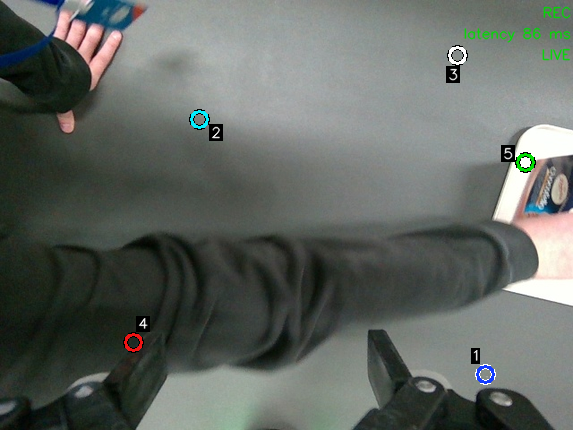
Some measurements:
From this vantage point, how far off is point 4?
9.5 in
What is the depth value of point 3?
17.5 in
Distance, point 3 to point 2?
13.6 in
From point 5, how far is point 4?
20.1 in
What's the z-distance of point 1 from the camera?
21.6 in
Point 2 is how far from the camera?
18.5 in
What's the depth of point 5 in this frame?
18.4 in
